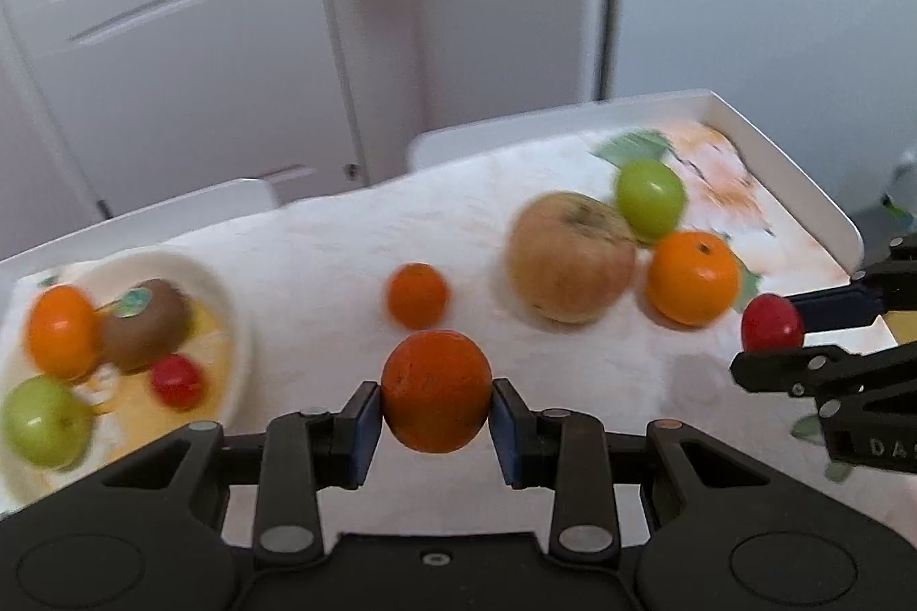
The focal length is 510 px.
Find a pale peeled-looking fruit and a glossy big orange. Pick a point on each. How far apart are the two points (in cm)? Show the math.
Pale peeled-looking fruit: at (569, 245), depth ≈ 24.0 cm
Glossy big orange: at (693, 276), depth ≈ 24.9 cm
Offset in the image plane ≈ 7.6 cm
Depth offset = 24.9 - 24.0 = 0.9 cm
Total distance = sqrt(offset in the image plane^2 + depth offset^2) = sqrt(7.6^2 + 0.9^2) = 7.7 cm
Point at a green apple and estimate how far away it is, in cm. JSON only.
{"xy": [43, 420], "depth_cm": 20.5}
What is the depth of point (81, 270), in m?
0.332
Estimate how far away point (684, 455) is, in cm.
8.1
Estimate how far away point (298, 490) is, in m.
0.074
